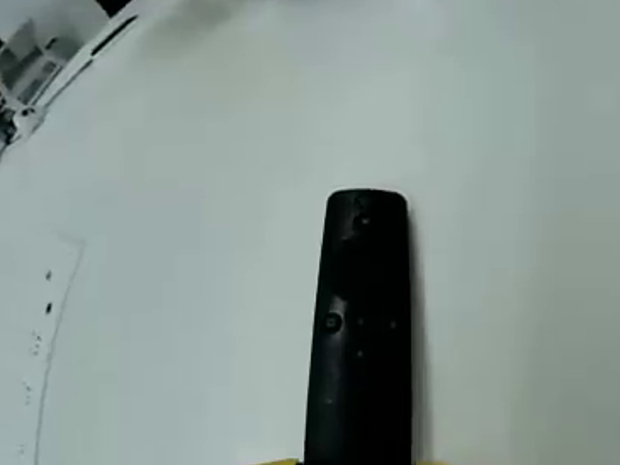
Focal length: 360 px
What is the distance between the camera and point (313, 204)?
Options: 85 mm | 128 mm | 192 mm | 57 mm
192 mm
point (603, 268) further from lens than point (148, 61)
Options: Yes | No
No
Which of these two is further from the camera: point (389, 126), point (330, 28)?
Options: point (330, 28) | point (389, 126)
point (330, 28)
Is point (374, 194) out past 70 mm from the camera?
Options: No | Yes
Yes
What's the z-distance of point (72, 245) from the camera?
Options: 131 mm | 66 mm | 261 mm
261 mm
